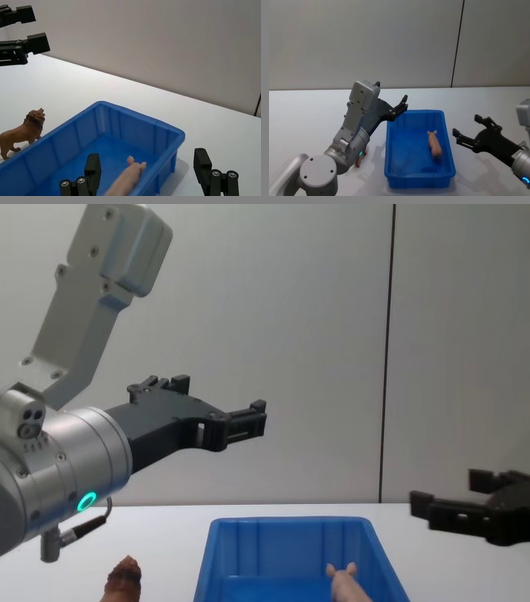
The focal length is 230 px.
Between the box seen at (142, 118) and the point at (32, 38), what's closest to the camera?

the point at (32, 38)

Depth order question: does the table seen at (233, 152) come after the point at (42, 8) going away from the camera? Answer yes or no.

no

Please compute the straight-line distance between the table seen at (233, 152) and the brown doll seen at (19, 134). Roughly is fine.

38cm

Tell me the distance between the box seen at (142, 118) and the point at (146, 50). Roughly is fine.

27cm

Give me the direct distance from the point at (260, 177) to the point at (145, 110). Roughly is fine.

26cm

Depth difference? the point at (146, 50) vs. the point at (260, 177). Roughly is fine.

24cm

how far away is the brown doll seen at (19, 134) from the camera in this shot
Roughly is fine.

40cm

